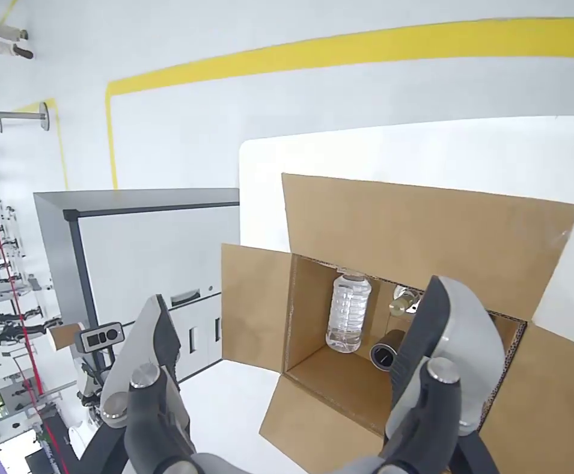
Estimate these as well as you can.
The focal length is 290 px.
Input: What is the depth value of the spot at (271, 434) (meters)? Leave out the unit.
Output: 0.459
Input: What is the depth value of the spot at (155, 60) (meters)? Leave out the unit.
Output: 1.880
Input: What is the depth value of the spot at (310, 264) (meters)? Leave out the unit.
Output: 0.483
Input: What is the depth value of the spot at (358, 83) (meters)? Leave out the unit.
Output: 1.139
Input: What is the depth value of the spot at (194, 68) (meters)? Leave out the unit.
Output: 1.677
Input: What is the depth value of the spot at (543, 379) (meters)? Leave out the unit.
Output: 0.251
